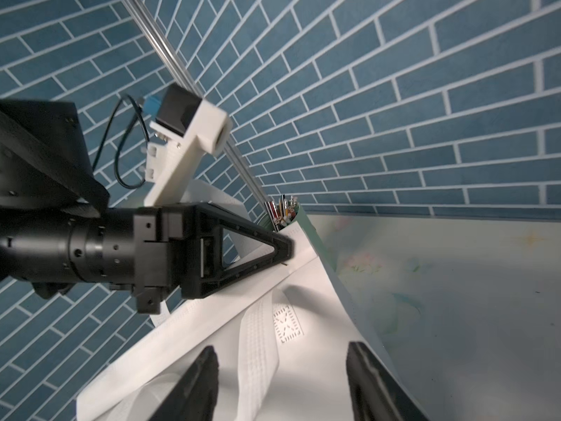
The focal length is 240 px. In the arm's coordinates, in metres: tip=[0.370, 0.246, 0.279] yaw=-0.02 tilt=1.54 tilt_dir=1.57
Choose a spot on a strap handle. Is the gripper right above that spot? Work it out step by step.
Strap handle: at (257, 338)
Spot straight below the gripper: below the image
Offset right in the image ≈ -0.038 m
Offset up in the image ≈ 0.043 m
Image right, in the arm's axes = (cos(yaw), sin(yaw)) = (cos(-0.02), sin(-0.02)) = (1.000, -0.020)
Image up, in the arm's axes = (-sin(yaw), cos(yaw)) = (0.020, 1.000)
Move = offset right × image right + offset up × image up = -0.038 × (1.000, -0.020) + 0.043 × (0.020, 1.000) = (-0.037, 0.044) m
Goal = tip + move = (0.370, 0.246) + (-0.037, 0.044) = (0.333, 0.290) m
Length of the move = √((-0.037)² + 0.044²) = 0.057 m
Lined up (within 0.02 m)? 0.057 ≥ 0.02, so no
